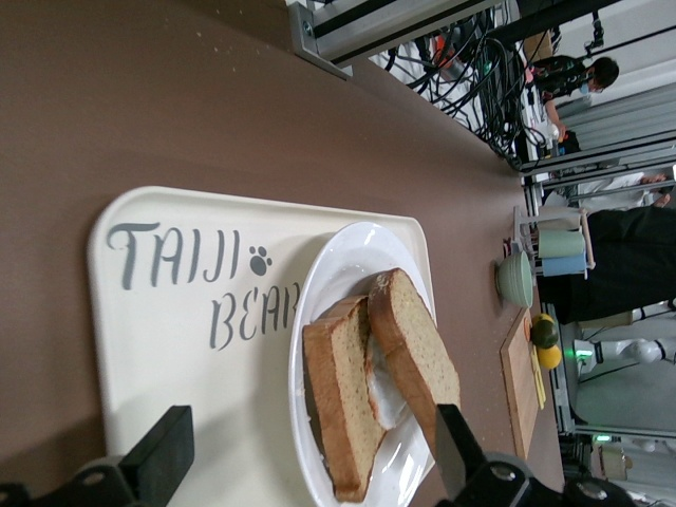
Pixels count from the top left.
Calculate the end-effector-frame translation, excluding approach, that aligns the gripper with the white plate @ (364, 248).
Right by 0.029m and up by 0.055m

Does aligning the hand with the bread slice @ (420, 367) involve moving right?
Yes

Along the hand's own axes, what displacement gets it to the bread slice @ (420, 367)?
Right by 0.068m, down by 0.028m and forward by 0.129m

